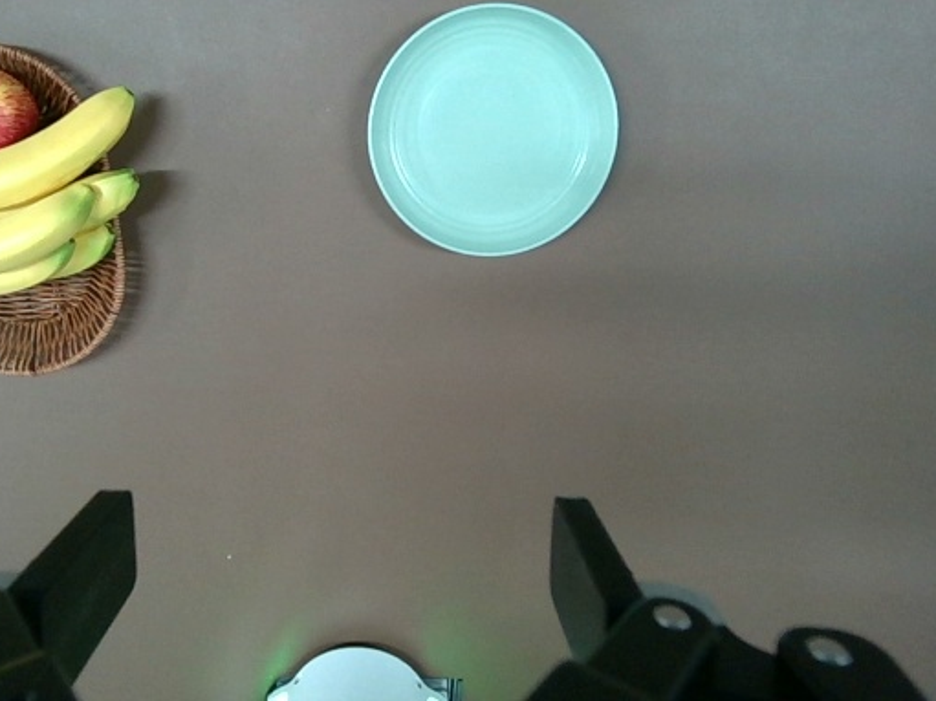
The horizontal direction the wicker basket at <39, 330> must move in the image to reach the mint-green plate at <495, 114> is right.
Vertical direction in the photo, the mint-green plate at <495, 114> to the wicker basket at <39, 330>: down.
